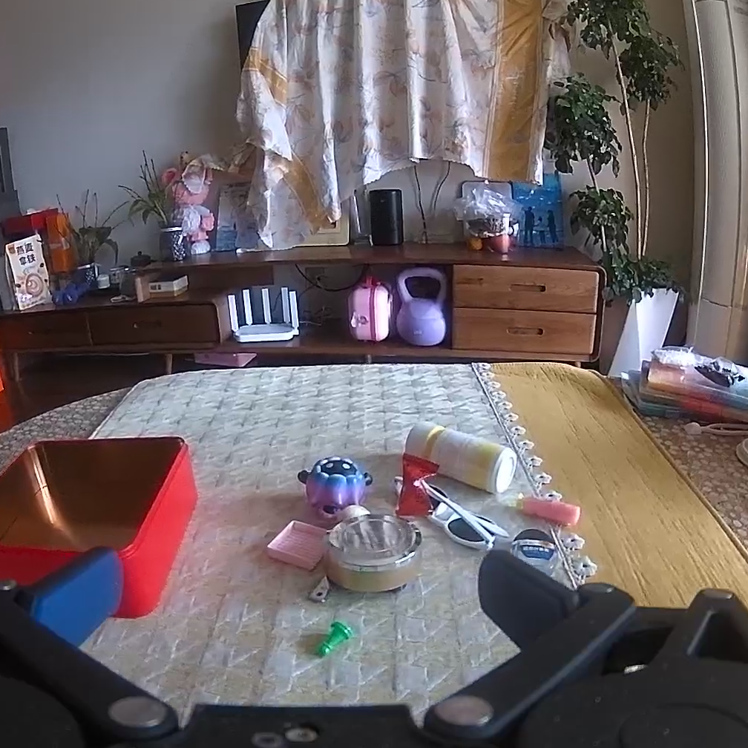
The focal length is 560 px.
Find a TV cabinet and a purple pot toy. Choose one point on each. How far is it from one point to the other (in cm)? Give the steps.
TV cabinet: at (315, 312), depth ≈ 218.1 cm
Purple pot toy: at (335, 484), depth ≈ 46.8 cm
Difference in the image plane ≈ 49.5 cm
Depth difference = 218.1 - 46.8 = 171.3 cm
Distance = sqrt(difference in the image plane^2 + depth difference^2) = sqrt(49.5^2 + 171.3^2) = 178.3 cm
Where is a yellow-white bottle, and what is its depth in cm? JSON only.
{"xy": [458, 457], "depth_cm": 50.3}
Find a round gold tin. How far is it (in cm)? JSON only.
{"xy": [372, 550], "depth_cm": 38.9}
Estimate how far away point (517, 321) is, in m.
1.708
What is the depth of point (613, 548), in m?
0.407
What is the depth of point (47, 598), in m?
0.090
